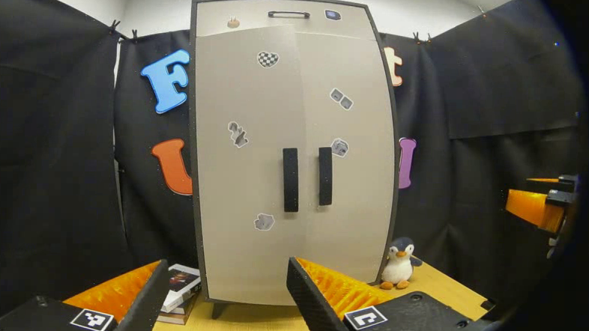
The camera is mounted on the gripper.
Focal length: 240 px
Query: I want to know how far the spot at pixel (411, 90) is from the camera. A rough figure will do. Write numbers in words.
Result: One hundred eleven centimetres
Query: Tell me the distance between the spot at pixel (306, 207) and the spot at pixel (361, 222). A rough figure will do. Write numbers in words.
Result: Sixteen centimetres
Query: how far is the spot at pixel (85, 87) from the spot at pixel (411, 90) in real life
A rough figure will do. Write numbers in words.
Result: One hundred fifty-six centimetres
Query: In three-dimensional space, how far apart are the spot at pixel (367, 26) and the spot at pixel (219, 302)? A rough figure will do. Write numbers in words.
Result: Ninety-five centimetres
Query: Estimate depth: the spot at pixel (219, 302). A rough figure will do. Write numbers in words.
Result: Fifty centimetres
